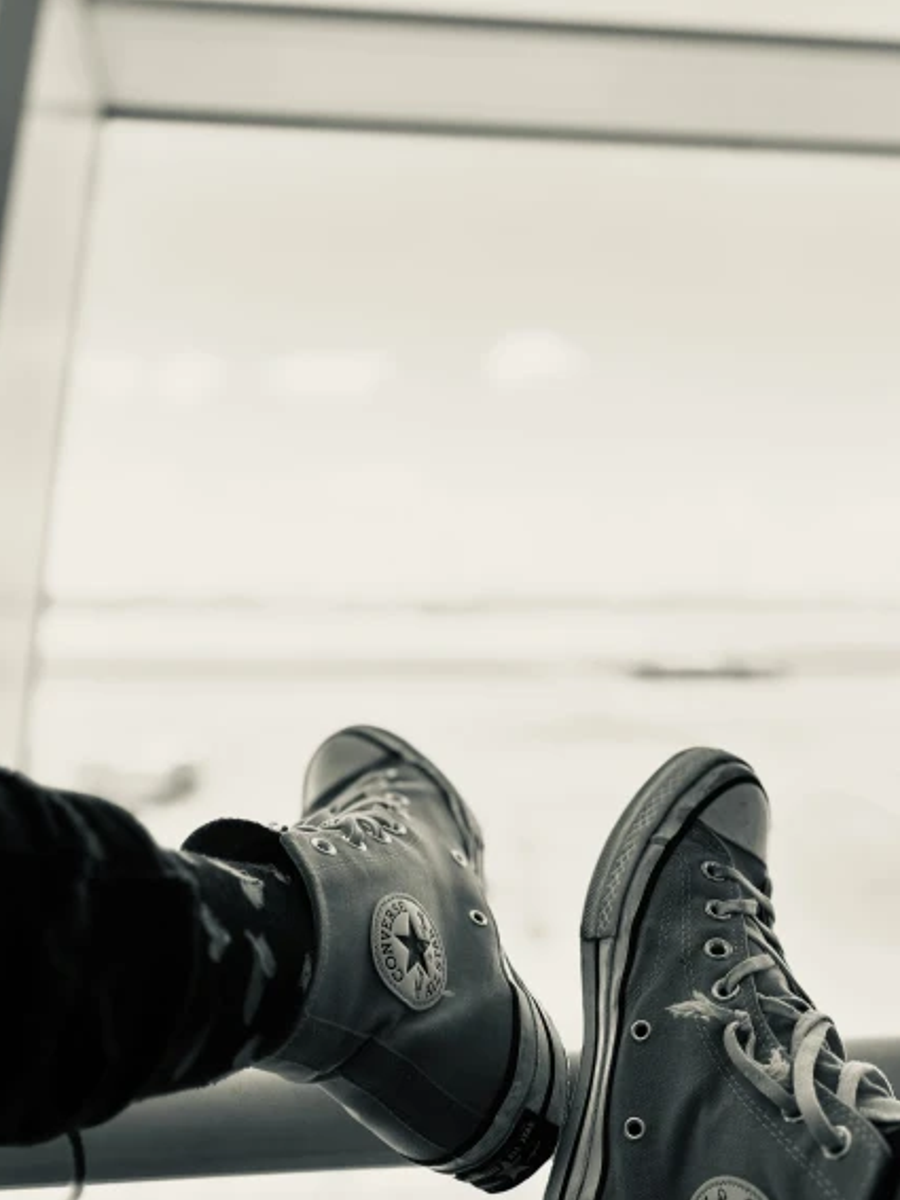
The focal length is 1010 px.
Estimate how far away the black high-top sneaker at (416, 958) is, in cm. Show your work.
Edges: (428, 759), (398, 1155)
Real size across the line of sight ≈ 21.2 cm
Apparent size = √((428 - 398)² + (1155 - 759)²) = 397 px
Depth = focal length × real size / apparent size = 1010 × 21.2 / 397 = 53.9 cm
